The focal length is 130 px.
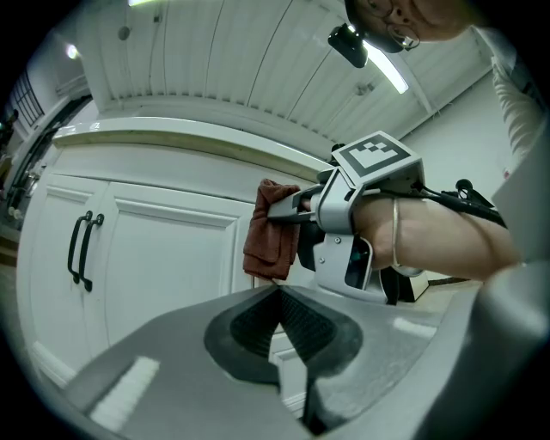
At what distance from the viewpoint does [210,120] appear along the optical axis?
167.0cm

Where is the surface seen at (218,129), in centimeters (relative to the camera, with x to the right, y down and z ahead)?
(-11.3, -18.2, 21.6)

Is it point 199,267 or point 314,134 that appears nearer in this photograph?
point 199,267

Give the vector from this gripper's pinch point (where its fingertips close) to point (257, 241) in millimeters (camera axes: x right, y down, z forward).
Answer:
(-32, -25, 64)

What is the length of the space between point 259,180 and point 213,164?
9.7 centimetres

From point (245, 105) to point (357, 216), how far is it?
253.8cm

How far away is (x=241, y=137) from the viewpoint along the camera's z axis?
0.754ft

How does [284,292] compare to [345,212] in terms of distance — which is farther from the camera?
[345,212]

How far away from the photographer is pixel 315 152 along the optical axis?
2265 mm

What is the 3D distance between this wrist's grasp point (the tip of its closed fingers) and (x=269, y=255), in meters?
0.055

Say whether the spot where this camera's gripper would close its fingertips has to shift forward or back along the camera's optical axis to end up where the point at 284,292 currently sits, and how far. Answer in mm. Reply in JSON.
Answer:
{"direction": "back", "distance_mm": 31}

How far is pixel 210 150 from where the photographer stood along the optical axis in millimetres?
227

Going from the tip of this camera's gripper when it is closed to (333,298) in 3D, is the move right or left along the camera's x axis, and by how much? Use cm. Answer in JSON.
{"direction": "right", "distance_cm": 2.5}

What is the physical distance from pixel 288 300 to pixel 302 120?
103.69 inches

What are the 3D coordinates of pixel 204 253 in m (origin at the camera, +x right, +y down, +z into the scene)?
(-0.108, 0.050, 0.180)

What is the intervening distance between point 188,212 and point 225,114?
229.9cm

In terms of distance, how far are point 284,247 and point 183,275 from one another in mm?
152

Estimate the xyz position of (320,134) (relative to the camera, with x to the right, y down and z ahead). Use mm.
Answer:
(882, -1653, 2150)

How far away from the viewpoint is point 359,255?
4.39 inches

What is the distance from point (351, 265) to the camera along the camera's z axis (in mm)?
111

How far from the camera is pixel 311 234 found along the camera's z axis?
16.6 cm

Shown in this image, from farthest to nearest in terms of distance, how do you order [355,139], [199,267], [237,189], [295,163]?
1. [355,139]
2. [295,163]
3. [237,189]
4. [199,267]

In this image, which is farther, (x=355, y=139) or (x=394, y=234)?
(x=355, y=139)

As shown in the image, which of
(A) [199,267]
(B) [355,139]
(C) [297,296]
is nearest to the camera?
(C) [297,296]

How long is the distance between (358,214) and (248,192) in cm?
18.8

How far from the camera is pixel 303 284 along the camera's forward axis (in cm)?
22.4

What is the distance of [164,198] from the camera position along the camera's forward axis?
17.2 centimetres
